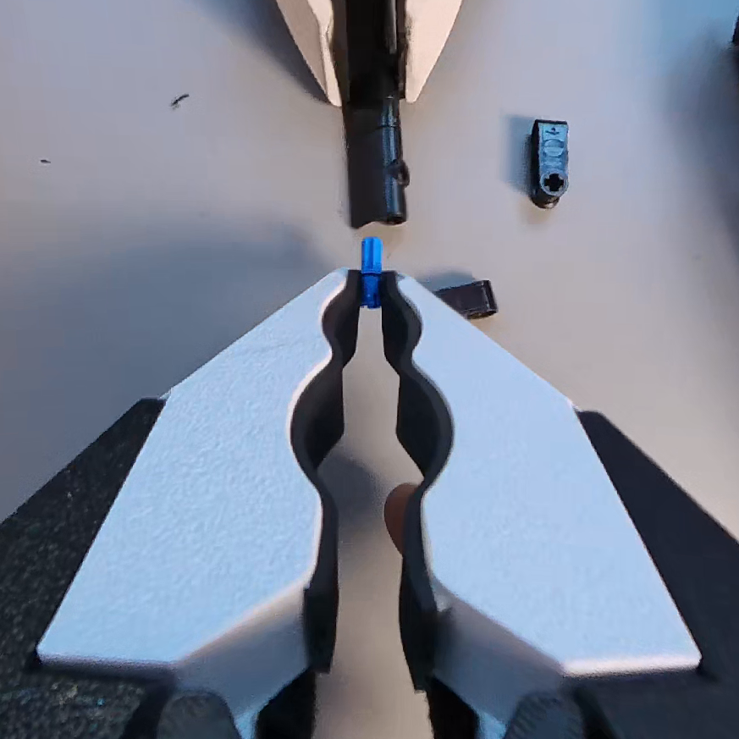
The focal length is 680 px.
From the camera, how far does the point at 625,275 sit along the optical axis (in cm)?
17.5

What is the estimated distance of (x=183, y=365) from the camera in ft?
0.548

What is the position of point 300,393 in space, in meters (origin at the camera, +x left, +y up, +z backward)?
(0.010, -0.003, -0.098)

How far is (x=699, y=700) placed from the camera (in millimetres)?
62

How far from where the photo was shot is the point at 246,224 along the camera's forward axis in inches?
6.86

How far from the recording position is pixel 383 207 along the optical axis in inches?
6.63

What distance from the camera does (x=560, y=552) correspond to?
75 millimetres

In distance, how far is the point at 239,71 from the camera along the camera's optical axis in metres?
0.182

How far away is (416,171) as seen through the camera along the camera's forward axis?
17.8 centimetres

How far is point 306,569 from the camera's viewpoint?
0.240 ft
